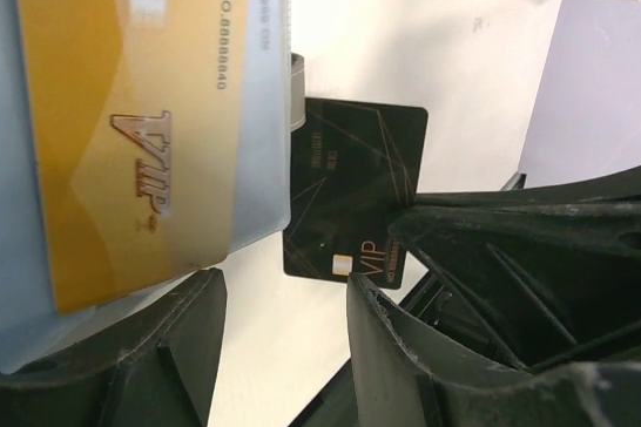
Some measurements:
After turning the image 90 degrees counterclockwise, is the gold card seen at (134, 29) below or above the dark credit card seen at (356, 149)? Answer in JSON.
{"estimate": "below"}
Reading across the image the way English is read, which one comes later, the gold card seen at (134, 29) or the dark credit card seen at (356, 149)? Answer in JSON.
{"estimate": "the dark credit card"}
For which would a laser rangefinder at the camera measure a longer light flight time: the dark credit card seen at (356, 149) or the gold card seen at (134, 29)? Answer in JSON.
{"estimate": "the dark credit card"}
